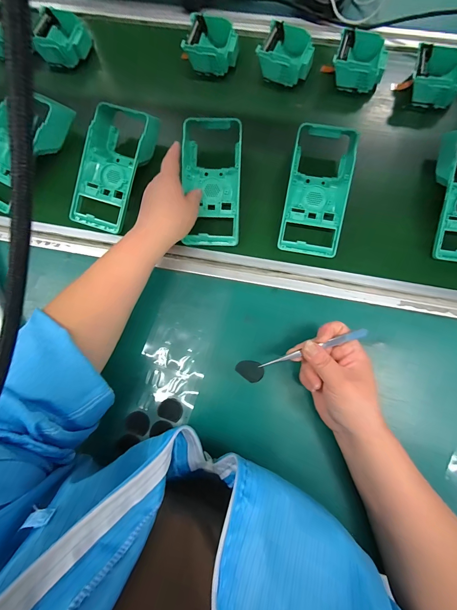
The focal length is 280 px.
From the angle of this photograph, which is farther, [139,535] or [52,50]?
[52,50]

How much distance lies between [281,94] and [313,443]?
20.86 inches

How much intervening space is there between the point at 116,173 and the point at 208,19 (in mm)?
301

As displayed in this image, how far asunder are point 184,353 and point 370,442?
0.226m

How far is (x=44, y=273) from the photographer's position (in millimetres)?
405

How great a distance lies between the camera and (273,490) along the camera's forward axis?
0.213 metres

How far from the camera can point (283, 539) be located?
19.8cm

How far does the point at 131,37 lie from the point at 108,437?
586 millimetres

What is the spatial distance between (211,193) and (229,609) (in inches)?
16.35

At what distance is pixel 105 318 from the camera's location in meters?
0.299

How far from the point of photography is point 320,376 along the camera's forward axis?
29.1 cm

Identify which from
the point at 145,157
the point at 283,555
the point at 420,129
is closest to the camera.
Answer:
the point at 283,555

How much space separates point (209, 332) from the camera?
366 millimetres

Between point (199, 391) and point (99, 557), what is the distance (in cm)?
18.9

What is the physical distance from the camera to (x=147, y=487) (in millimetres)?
204

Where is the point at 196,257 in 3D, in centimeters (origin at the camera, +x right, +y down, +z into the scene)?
(-4.5, -6.7, 39.3)

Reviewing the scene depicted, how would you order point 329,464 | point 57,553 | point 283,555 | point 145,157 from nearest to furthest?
point 57,553
point 283,555
point 329,464
point 145,157

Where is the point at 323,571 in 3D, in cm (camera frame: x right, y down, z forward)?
(6.6, 18.5, 19.4)

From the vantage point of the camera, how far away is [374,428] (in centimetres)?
27.2

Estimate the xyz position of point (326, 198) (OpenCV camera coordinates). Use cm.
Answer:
(13.8, -14.9, 39.2)

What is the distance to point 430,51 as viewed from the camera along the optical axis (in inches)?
16.77

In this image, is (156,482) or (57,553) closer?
(57,553)

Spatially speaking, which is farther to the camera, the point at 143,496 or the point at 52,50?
the point at 52,50
